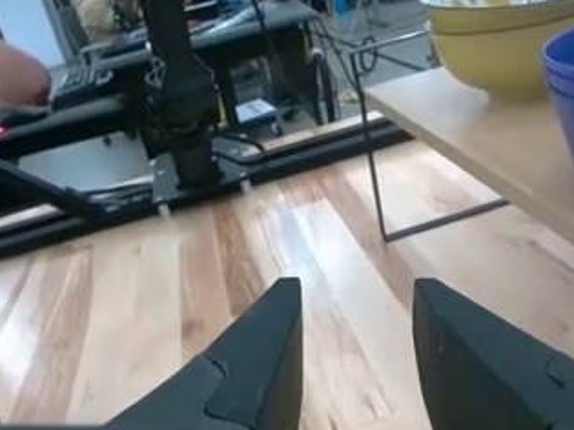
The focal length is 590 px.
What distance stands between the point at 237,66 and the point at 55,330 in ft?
2.80

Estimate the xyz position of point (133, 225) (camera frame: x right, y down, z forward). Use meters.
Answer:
(-0.198, 0.013, 0.773)

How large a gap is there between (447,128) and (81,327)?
0.39 meters

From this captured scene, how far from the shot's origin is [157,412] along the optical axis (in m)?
0.06

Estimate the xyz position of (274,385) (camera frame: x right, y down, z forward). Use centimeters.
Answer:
(-0.1, 2.0, 7.0)

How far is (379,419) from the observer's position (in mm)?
366

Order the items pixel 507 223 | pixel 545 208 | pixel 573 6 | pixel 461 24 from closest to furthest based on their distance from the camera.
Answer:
pixel 545 208, pixel 573 6, pixel 461 24, pixel 507 223

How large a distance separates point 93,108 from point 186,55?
2.106 feet

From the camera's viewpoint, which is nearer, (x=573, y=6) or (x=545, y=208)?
(x=545, y=208)

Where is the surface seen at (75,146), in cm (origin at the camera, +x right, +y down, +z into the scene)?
(-46.0, -15.0, 129.2)

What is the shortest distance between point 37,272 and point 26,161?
2.154 ft

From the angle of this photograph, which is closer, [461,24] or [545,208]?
[545,208]

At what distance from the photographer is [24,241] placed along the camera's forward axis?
30.18 inches

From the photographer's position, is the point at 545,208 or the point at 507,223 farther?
the point at 507,223

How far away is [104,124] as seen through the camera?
1.27 metres

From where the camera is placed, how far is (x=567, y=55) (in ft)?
0.85

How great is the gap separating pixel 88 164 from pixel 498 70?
103.9cm

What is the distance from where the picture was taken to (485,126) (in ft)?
1.15

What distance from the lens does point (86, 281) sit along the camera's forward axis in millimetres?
652

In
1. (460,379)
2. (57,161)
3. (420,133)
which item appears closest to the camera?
(460,379)

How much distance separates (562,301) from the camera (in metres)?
0.42

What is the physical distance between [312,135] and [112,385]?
20.33 inches

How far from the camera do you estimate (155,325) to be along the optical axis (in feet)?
1.75
